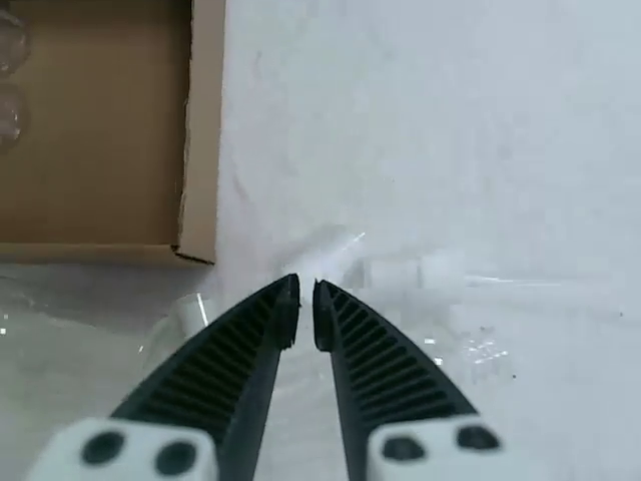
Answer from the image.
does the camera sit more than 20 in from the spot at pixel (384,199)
no
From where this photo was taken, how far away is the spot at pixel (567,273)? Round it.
~9 in
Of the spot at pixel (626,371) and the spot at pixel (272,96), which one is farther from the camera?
the spot at pixel (272,96)
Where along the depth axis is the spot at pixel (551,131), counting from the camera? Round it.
~10 in
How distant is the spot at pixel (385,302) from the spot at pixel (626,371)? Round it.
~5 in
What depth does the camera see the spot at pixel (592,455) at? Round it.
~9 in
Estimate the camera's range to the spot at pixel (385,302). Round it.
~9 in
